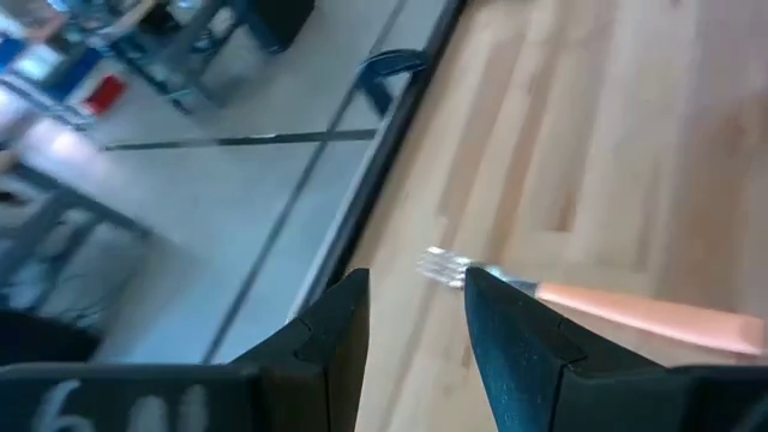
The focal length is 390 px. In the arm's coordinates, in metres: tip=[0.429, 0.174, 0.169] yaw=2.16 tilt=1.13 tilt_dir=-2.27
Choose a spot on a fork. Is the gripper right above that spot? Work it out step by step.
Fork: at (600, 304)
Going straight down, the gripper lands at: (560, 417)
Offset right in the picture ≈ 0.042 m
Offset up in the picture ≈ 0.057 m
Picture right, in the arm's axes = (cos(yaw), sin(yaw)) = (cos(2.16), sin(2.16)) = (-0.556, 0.831)
Picture up, in the arm's axes = (-sin(yaw), cos(yaw)) = (-0.831, -0.556)
Move = offset right · picture right + offset up · picture up = 0.042 · (-0.556, 0.831) + 0.057 · (-0.831, -0.556) = (-0.071, 0.003) m
New position = tip + move = (0.429, 0.174) + (-0.071, 0.003) = (0.358, 0.177) m
Length of the move = √((-0.071)² + 0.003²) = 0.071 m
Lined up (within 0.02 m)? 0.071 ≥ 0.02, so no
